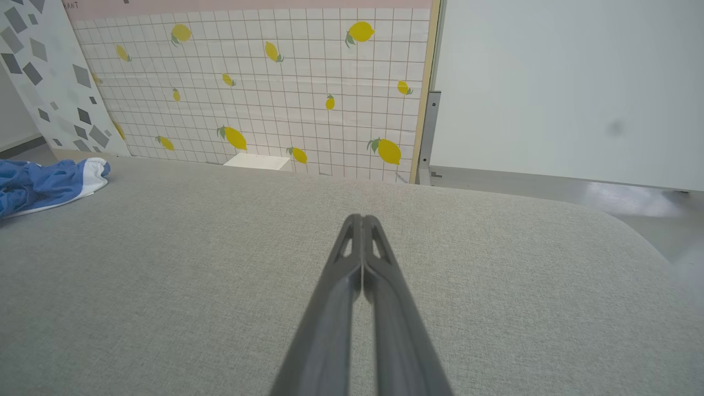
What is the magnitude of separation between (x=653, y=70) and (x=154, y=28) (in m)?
1.58

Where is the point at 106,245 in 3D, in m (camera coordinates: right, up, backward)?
(-0.294, -0.059, -0.317)

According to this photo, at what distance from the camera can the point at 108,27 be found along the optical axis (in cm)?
89.8

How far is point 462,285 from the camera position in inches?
10.62

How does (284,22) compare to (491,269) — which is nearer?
(491,269)

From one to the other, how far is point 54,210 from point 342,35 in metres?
0.75

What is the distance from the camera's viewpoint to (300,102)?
909 mm

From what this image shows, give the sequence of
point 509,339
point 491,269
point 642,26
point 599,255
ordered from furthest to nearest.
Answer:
1. point 642,26
2. point 599,255
3. point 491,269
4. point 509,339

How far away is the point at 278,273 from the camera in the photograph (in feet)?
0.93

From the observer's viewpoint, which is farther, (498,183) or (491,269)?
(498,183)

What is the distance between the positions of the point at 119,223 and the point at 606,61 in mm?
1249

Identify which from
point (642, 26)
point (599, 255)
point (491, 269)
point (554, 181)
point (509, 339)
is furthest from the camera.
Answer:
point (554, 181)

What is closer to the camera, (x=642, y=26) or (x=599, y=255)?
(x=599, y=255)

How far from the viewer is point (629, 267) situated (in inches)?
11.77

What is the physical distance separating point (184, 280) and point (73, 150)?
1.62m

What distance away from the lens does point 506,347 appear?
0.22 metres

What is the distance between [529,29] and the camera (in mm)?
792

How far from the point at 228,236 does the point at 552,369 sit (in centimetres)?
34.0

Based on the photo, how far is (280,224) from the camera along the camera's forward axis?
0.35 meters

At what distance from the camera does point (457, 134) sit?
3.312ft

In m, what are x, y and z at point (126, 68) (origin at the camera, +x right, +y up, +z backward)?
(-0.830, 0.469, -0.971)

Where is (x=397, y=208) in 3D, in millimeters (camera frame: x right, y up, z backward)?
(65, -18, -384)

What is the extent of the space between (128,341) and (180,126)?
3.432 ft
